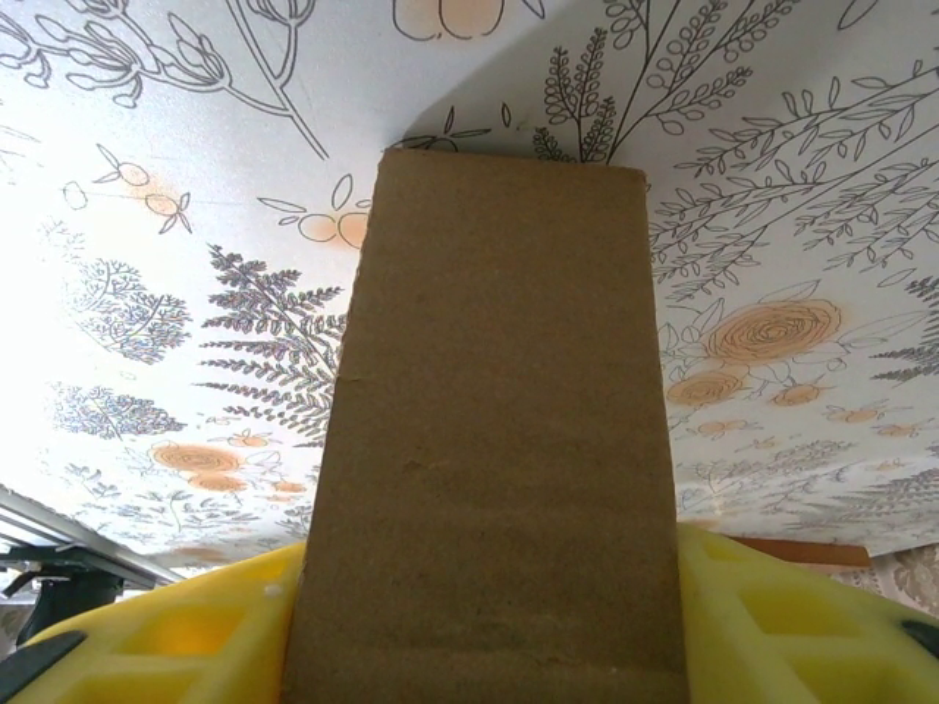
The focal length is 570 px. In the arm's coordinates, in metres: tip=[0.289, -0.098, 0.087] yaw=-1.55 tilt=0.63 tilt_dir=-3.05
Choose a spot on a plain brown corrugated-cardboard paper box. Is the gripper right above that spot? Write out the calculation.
Plain brown corrugated-cardboard paper box: at (490, 549)
Going straight down, the gripper lands at: (462, 215)
Offset right in the picture ~ 0.001 m
Offset up in the picture ~ 0.017 m, ignoring height (the point only appears below the landing spot because of the viewpoint)
Picture right, in the arm's axes = (cos(yaw), sin(yaw)) = (cos(-1.55), sin(-1.55)) = (0.021, -1.000)
Picture up, in the arm's axes = (-sin(yaw), cos(yaw)) = (1.000, 0.021)
Move = offset right * picture right + offset up * picture up = 0.001 * (0.021, -1.000) + 0.017 * (1.000, 0.021) = (0.017, -0.001) m
New position = tip + move = (0.289, -0.098) + (0.017, -0.001) = (0.306, -0.099) m
Distance to move = sqrt(0.017**2 + (-0.001)**2) = 0.017 m
Lined up (within 0.02 m)? 0.017 < 0.02, so yes
